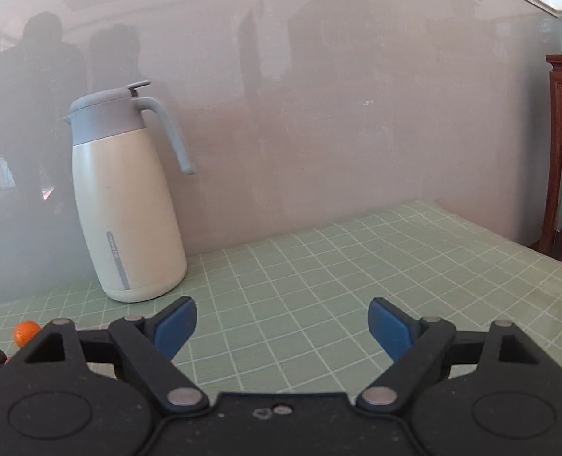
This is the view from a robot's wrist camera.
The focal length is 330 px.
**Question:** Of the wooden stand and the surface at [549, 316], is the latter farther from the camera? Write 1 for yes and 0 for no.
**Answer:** 0

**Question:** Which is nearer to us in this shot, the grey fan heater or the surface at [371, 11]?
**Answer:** can't see any grey fan heater

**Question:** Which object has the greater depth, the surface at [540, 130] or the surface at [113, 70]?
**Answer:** the surface at [540, 130]

